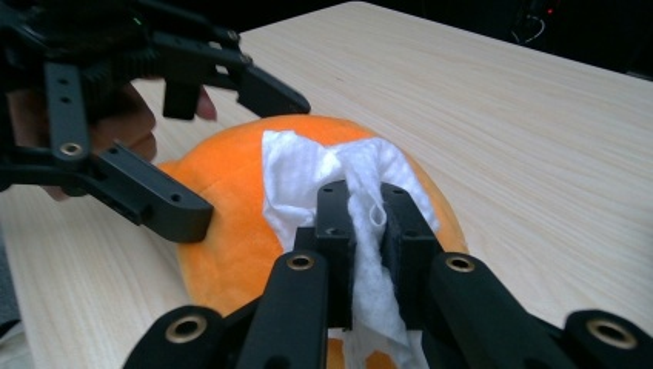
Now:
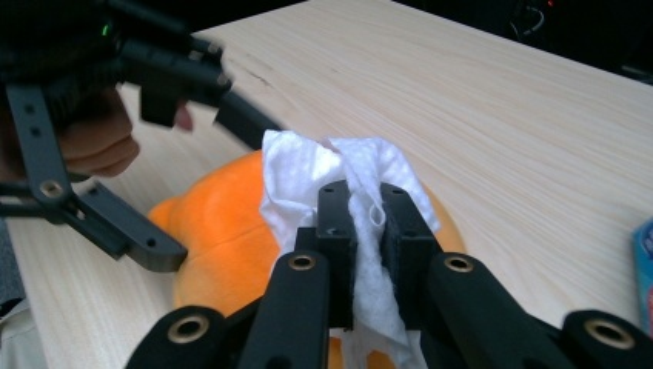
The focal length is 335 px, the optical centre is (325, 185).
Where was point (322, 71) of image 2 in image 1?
[328, 80]
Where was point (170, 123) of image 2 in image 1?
moved
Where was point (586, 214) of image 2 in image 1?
[610, 219]
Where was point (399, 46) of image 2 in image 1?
[404, 54]
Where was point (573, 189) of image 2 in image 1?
[595, 193]
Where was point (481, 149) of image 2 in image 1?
[494, 155]
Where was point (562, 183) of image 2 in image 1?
[583, 187]
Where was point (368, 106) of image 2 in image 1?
[376, 114]
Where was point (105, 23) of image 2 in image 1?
moved
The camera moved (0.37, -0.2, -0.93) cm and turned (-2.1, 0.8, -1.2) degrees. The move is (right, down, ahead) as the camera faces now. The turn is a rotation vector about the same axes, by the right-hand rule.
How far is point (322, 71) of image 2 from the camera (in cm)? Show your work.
Same point in image 1: (328, 80)
Lens distortion: small
With the camera's turn undone = (328, 80) rotated by (2.1, -0.8, 1.2) degrees = (326, 66)
Disparity in y = 66 - 71 = -5 px, too small to triangulate
Depth by eye ≈ 41.3 cm
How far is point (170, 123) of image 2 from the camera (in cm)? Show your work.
Same point in image 1: it moved, so can't triangulate
Depth by eye ≈ 19.0 cm
